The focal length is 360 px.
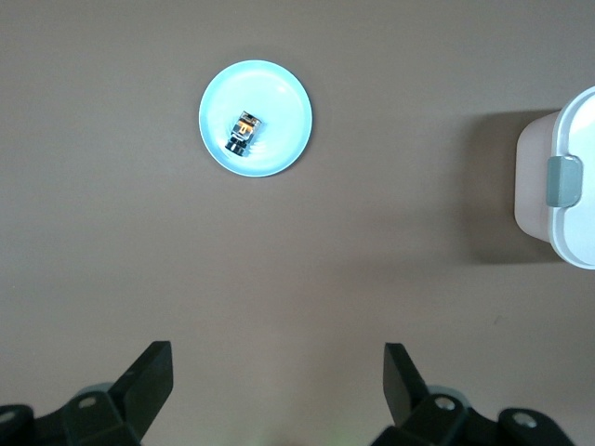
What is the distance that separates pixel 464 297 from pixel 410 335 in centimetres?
11.8

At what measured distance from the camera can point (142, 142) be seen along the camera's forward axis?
61.6 cm

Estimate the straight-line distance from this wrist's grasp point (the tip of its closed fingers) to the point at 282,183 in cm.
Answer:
47.6

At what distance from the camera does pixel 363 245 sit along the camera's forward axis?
631mm

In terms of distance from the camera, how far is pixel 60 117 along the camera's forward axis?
0.613 m

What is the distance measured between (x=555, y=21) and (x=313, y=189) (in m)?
0.468

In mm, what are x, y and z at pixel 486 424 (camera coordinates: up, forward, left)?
(-57, 103, -54)

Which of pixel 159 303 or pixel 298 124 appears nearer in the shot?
pixel 298 124

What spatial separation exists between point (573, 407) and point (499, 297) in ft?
0.845

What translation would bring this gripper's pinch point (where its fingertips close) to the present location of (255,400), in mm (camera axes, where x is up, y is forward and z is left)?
(-267, 513, 75)

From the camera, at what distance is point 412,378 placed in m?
0.120

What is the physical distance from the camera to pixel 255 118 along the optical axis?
0.573 metres

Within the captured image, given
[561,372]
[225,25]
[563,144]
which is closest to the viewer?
[563,144]

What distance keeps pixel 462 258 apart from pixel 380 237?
14.9cm

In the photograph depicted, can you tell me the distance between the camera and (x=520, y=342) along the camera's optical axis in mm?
648

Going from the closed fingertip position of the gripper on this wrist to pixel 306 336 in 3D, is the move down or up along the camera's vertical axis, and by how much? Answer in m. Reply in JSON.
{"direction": "down", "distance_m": 0.138}

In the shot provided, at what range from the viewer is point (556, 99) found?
1.931ft

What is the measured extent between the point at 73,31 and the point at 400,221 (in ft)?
2.082

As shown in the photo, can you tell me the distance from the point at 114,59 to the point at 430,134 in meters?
0.544

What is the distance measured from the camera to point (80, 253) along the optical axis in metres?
0.646

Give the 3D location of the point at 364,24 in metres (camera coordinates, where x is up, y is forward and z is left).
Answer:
(0.328, 0.580, -0.104)

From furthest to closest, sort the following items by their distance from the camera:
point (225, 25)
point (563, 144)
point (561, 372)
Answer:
1. point (561, 372)
2. point (225, 25)
3. point (563, 144)

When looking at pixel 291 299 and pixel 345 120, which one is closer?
pixel 345 120

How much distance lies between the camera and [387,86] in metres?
0.593

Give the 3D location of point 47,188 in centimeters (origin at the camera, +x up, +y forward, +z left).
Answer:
(6.9, 63.1, 44.6)

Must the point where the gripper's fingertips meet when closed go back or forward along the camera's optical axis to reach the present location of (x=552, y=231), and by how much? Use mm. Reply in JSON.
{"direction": "forward", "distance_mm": 309}

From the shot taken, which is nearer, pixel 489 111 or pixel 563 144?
pixel 563 144
